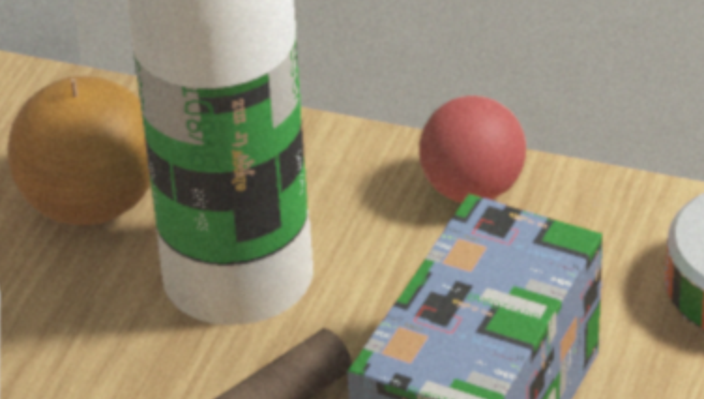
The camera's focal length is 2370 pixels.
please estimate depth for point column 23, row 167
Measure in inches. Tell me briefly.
Maybe 46.9 inches.
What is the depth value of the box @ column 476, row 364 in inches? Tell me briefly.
The box @ column 476, row 364 sits about 40.6 inches away.
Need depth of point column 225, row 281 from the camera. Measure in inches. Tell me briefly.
The camera is 45.2 inches from point column 225, row 281.
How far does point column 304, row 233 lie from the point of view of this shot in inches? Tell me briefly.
Point column 304, row 233 sits about 45.8 inches away.
